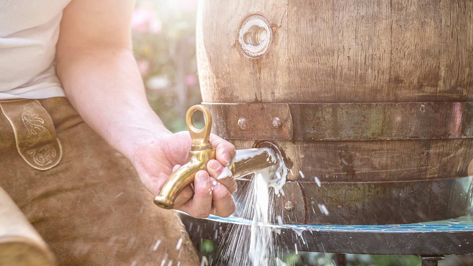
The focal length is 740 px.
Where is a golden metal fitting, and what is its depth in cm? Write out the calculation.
Position in the image: (194, 162)
Endpoints: (166, 209), (209, 111)
Apparent size = sqrt((209 - 166)^2 + (209 - 111)^2) = 107 px
True size ≈ 12.5 cm
Distance = focal length * true size / apparent size = 740 * 12.5 / 107 = 86.4 cm
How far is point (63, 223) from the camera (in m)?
1.048
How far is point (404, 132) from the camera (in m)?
0.985
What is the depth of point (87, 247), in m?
1.048
